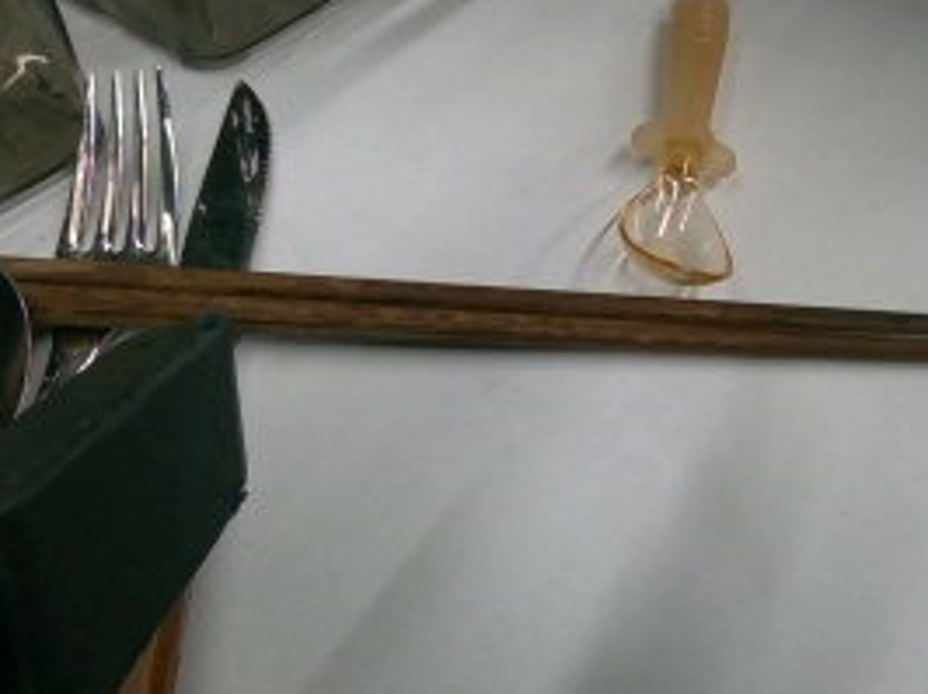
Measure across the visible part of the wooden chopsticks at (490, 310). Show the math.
Physical span: about 1.2 cm
Opposite edges: (488, 346), (492, 287)
Span in the image = sqrt((492 - 488)^2 + (346 - 287)^2) = 59 px
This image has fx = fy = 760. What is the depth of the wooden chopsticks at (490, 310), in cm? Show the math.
Distance from the camera = focal length * physical span / span in the image = 760 * 1.2 / 59 = 15.5 cm
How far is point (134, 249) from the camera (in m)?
0.16
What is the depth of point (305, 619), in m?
0.12
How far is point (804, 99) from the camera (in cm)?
23.2
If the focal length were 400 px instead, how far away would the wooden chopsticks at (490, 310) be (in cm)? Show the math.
Distance from the camera = focal length * physical span / span in the image = 400 * 1.2 / 59 = 8.1 cm
